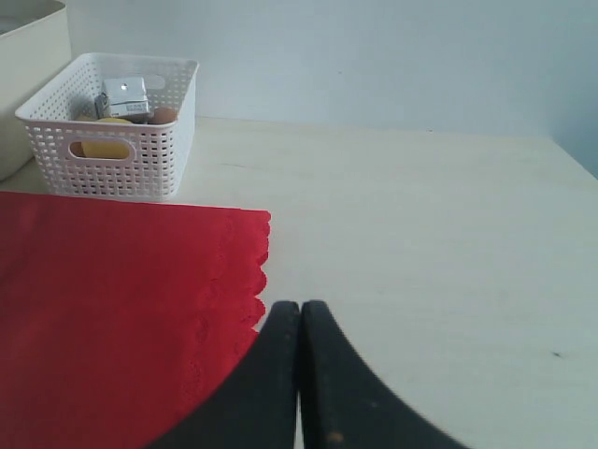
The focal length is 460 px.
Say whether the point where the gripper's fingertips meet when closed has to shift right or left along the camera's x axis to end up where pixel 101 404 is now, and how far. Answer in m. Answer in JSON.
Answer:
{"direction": "left", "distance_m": 0.121}

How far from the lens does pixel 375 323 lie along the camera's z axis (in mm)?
366

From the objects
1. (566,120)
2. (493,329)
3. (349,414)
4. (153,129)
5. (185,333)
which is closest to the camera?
(349,414)

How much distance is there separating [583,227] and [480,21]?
0.954ft

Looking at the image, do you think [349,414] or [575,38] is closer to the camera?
[349,414]

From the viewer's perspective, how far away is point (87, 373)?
0.30m

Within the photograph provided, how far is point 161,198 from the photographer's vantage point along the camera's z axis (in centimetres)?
48.3

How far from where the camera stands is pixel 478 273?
1.403ft

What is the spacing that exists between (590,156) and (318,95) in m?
0.44

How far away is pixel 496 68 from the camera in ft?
2.10

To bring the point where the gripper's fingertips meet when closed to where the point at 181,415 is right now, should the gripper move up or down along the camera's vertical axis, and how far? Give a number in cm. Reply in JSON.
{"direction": "down", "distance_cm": 9.3}

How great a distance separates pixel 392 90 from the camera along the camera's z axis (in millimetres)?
658

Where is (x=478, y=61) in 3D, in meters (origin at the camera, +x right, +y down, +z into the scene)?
(0.249, -0.199, 0.635)

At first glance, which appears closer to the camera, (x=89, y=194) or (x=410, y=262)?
(x=410, y=262)

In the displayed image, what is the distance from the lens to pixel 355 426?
6.6 centimetres

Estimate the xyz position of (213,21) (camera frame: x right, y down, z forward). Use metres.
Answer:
(-0.109, -0.241, 0.606)

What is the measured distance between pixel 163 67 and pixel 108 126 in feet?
0.69

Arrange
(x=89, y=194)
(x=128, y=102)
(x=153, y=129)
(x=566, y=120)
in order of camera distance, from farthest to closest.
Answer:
1. (x=566, y=120)
2. (x=128, y=102)
3. (x=89, y=194)
4. (x=153, y=129)

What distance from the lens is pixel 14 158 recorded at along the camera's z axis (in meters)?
0.50

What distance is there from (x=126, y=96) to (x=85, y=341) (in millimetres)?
301

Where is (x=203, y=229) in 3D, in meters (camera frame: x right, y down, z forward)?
(-0.087, 0.021, 0.430)

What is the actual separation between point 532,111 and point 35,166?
660 mm

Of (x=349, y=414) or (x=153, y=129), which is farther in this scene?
(x=153, y=129)

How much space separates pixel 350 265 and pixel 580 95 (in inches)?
18.85

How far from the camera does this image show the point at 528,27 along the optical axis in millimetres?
609

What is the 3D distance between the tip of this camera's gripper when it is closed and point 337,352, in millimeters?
32

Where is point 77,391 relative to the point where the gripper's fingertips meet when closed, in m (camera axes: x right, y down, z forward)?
(-0.138, 0.081, 0.169)
